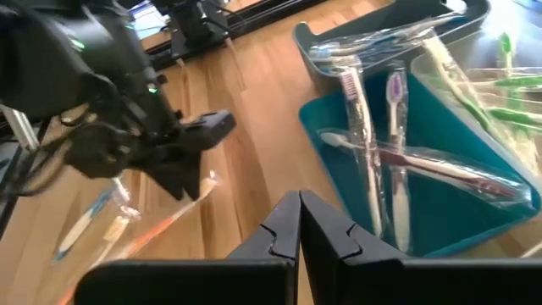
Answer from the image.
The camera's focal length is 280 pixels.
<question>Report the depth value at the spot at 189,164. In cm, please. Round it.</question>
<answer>It's about 31 centimetres away.</answer>
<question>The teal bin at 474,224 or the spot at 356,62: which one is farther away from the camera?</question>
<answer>the spot at 356,62</answer>
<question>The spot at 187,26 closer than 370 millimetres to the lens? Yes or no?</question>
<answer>No</answer>
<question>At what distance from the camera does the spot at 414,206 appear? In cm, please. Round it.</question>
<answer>Maybe 25 centimetres.</answer>
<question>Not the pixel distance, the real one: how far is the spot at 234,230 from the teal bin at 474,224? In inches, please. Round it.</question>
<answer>About 9 inches apart.</answer>
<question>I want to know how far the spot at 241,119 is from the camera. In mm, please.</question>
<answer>Looks like 411 millimetres.</answer>
